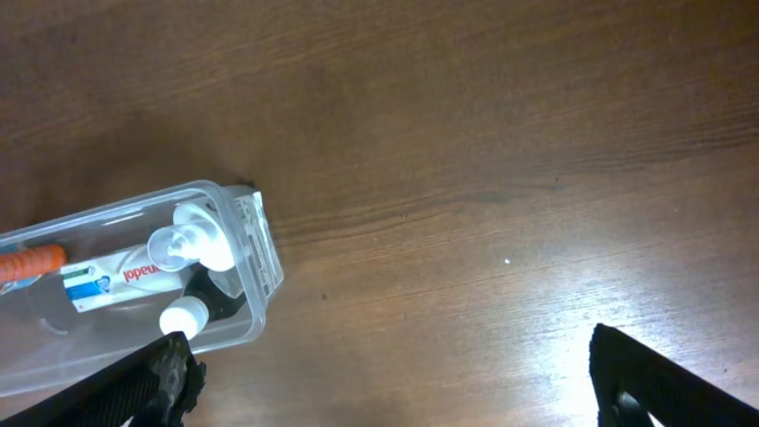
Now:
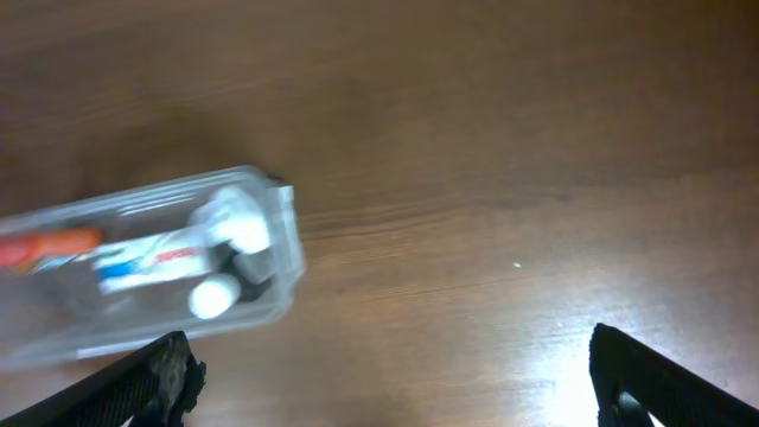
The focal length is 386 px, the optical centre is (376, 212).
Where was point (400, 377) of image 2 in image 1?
[390, 381]
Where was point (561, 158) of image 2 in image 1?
[549, 145]
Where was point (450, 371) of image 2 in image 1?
[441, 373]
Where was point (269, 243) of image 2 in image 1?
[236, 261]
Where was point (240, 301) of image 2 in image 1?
[213, 321]
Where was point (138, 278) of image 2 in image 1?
[108, 297]
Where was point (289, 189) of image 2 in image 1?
[258, 195]
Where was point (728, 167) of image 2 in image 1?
[728, 146]
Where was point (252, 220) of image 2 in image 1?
[216, 235]
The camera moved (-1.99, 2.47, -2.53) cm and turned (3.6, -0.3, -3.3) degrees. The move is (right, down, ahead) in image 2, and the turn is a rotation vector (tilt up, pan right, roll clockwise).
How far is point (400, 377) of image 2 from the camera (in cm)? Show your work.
Same point in image 1: (390, 381)
Lens distortion: small
Without the rotation = (390, 381) rotated by (-3.6, 0.3, 3.3) degrees = (382, 411)
Shift in y = 411 - 377 = 34 px
Pixels from centre = 411 - 212 = 199 px
Depth = (focal length * move down - pixels from centre * move ahead) / shift = (386 * 2.47 - 199 * (-2.53)) / 34 = (953.42 - (-503.47)) / 34 = 1456.89 / 34 = 42.8 cm
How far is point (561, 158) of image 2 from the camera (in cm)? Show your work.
Same point in image 1: (549, 145)
Lens distortion: small
Without the rotation = (549, 145) rotated by (-3.6, 0.3, 3.3) degrees = (553, 180)
Shift in y = 180 - 158 = 22 px
Pixels from centre = 180 - 212 = -32 px
Depth = (focal length * move down - pixels from centre * move ahead) / shift = (386 * 2.47 - (-32) * (-2.53)) / 22 = (953.42 - 80.96) / 22 = 872.46 / 22 = 39.7 cm
